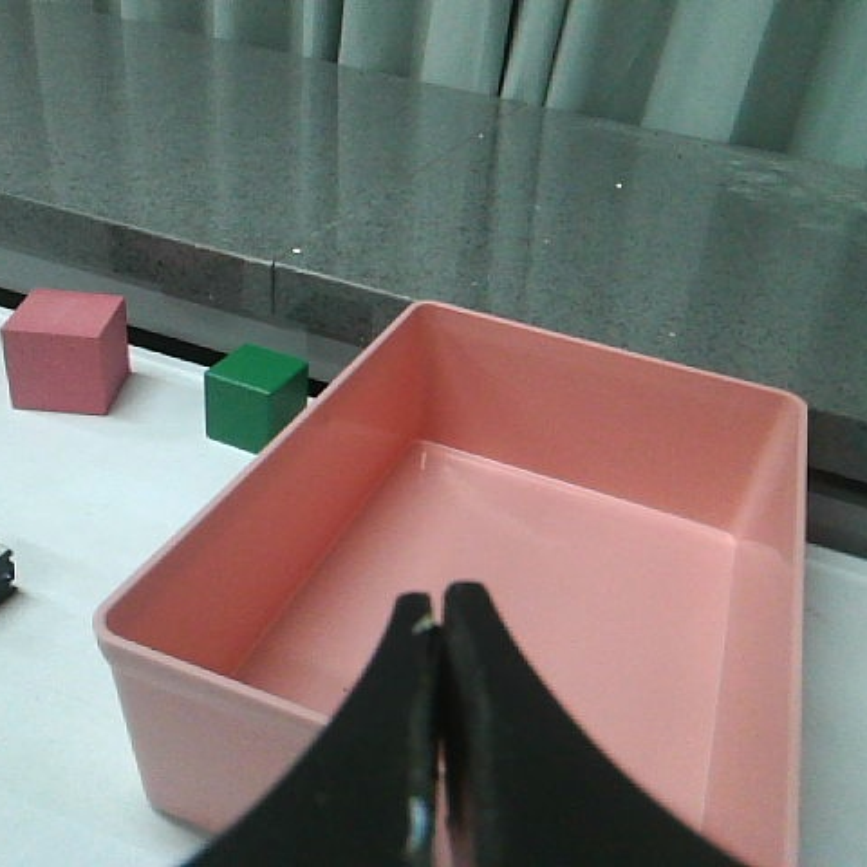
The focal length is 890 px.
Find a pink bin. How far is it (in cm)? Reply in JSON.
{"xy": [775, 540], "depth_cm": 43.4}
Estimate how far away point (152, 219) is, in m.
0.635
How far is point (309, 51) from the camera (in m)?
1.202
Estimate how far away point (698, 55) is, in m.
1.073
